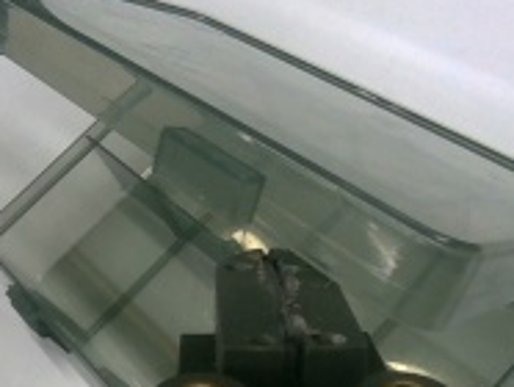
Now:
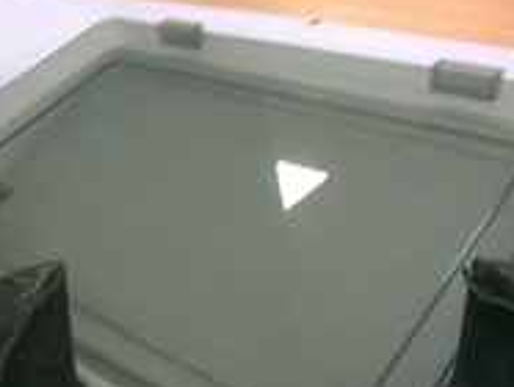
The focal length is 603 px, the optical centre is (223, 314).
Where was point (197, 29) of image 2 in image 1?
out of view
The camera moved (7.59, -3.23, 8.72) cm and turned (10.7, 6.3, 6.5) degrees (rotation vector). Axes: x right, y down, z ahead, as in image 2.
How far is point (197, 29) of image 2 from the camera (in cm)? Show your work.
In image 1: out of view, so can't triangulate
Depth ≈ 26.1 cm
